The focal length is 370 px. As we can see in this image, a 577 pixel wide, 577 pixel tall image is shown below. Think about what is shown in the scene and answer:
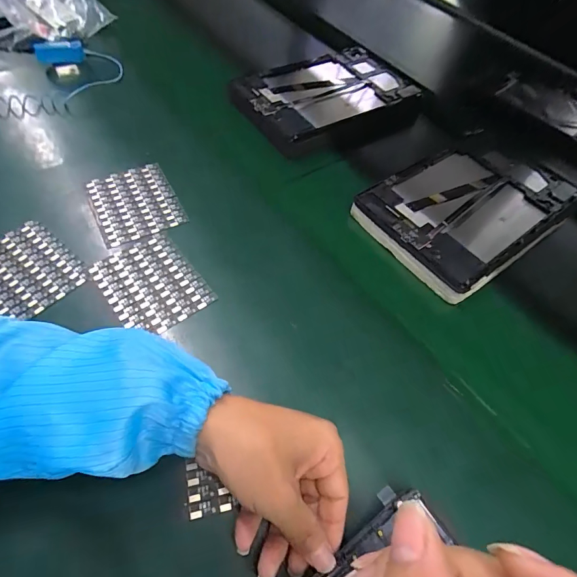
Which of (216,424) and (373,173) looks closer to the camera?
(216,424)

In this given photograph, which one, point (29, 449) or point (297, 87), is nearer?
point (29, 449)

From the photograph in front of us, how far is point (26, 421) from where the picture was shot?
20.0 cm

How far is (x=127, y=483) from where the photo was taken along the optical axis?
262 mm

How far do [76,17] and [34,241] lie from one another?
1.331ft

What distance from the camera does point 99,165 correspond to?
45.1 centimetres

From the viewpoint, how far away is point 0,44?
1.695 ft

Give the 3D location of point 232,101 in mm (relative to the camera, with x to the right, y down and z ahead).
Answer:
(-73, -245, 489)

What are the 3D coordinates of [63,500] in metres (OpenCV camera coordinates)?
(-0.156, 0.146, 0.258)

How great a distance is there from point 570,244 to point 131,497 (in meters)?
0.58

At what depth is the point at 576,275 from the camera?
526mm

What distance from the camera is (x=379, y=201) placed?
0.40 meters

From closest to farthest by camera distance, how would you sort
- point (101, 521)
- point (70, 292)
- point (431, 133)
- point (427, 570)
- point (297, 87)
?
point (427, 570) < point (101, 521) < point (70, 292) < point (297, 87) < point (431, 133)

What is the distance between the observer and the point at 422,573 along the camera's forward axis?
0.11 m

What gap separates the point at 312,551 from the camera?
0.21m

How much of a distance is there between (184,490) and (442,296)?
0.28 metres

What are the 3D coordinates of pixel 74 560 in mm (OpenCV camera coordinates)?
(-135, 173, 236)

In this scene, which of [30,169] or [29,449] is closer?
[29,449]

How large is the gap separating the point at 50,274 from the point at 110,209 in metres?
0.09

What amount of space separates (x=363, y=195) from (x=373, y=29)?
1096 mm

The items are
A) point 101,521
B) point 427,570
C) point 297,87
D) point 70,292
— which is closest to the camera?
point 427,570

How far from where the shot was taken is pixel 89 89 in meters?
0.47

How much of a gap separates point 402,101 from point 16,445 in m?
0.56
